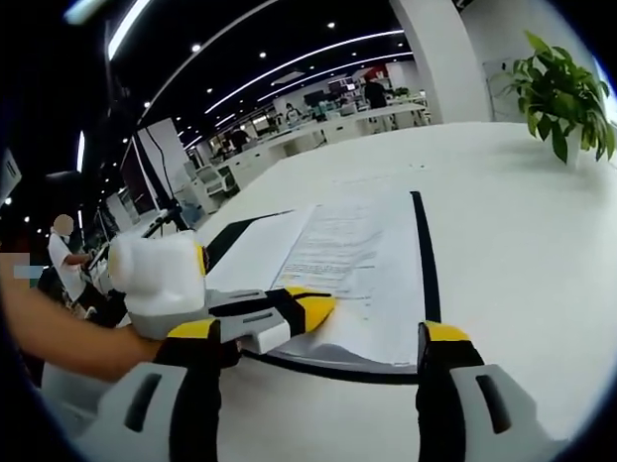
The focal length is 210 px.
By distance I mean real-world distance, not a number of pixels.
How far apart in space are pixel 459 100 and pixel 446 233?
2654 millimetres

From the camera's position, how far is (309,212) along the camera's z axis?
0.405 m

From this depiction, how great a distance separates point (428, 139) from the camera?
0.612 m

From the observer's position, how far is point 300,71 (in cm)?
486.2

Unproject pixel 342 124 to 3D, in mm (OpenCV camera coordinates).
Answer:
(371, -1185, 2090)

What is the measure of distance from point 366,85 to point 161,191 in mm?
4437

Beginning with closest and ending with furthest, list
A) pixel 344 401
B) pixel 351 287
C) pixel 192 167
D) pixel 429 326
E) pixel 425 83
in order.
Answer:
pixel 429 326 → pixel 344 401 → pixel 351 287 → pixel 425 83 → pixel 192 167

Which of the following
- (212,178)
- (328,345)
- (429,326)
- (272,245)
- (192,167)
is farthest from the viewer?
(192,167)

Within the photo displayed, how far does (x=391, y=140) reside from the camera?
727mm

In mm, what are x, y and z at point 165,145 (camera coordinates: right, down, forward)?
(-3280, -1970, 3670)

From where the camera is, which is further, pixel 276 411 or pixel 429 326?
pixel 276 411

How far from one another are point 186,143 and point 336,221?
629.8 centimetres

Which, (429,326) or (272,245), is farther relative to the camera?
(272,245)

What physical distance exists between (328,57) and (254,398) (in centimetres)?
687.6

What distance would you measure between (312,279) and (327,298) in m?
0.054

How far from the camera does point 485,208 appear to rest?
23.3 centimetres

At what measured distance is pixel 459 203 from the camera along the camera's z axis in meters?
0.268

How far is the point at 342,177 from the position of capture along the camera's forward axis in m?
0.538

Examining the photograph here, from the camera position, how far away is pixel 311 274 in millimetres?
255

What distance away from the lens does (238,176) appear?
2.824 meters

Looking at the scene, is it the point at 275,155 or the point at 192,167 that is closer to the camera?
the point at 275,155

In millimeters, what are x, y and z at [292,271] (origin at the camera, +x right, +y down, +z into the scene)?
(-22, 53, 274)

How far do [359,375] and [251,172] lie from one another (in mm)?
2849
